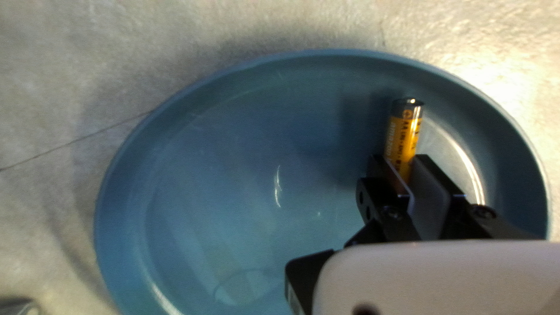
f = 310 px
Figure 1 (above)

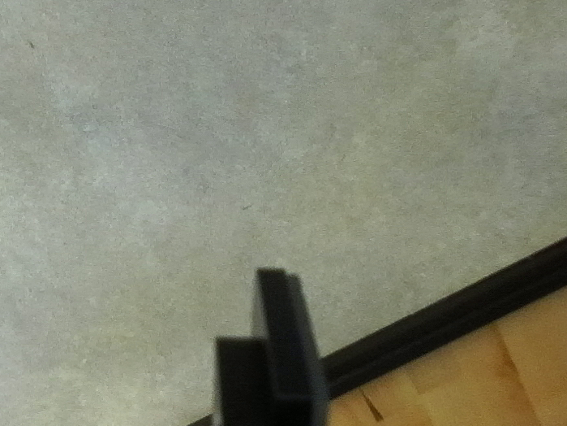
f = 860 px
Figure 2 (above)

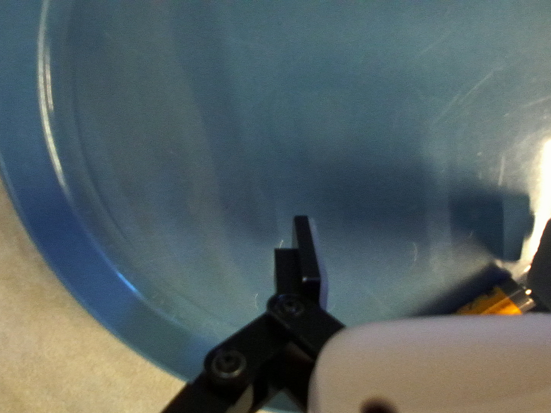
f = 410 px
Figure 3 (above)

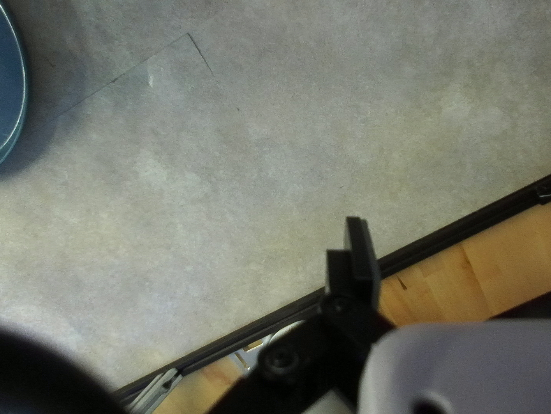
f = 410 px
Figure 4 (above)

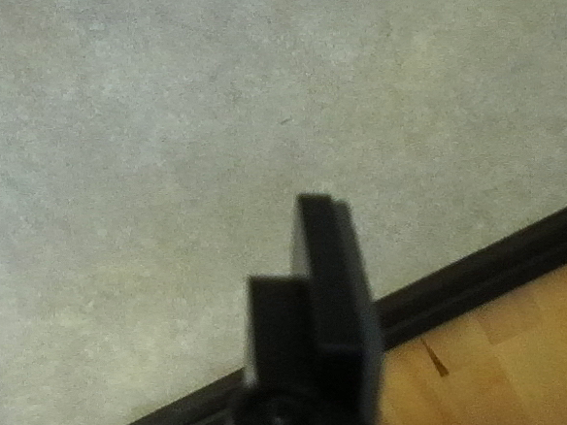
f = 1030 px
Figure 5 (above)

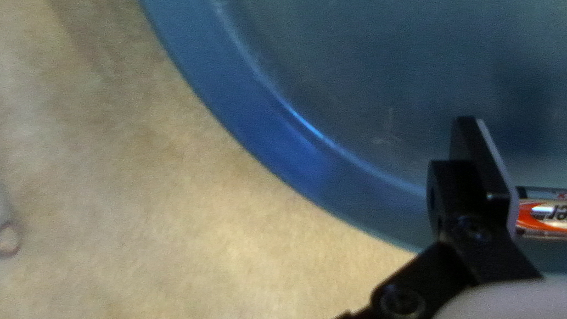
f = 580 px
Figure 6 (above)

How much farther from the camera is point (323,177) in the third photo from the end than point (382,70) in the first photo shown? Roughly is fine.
291 mm
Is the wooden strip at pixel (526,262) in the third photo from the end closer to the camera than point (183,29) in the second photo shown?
no
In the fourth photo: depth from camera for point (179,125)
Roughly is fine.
407 mm
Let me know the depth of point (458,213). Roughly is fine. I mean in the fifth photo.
465 mm
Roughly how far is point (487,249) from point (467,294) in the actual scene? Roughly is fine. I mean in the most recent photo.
27 mm
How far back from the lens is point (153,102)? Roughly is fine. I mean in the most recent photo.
194 mm
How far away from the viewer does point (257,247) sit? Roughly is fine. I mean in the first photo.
195 mm
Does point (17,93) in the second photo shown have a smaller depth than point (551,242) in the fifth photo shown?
yes
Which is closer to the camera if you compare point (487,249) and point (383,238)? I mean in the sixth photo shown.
point (487,249)
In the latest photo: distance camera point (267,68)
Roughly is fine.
174 mm
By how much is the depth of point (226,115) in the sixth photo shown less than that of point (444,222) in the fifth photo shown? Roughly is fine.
302 mm
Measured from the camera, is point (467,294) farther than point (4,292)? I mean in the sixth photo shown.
no
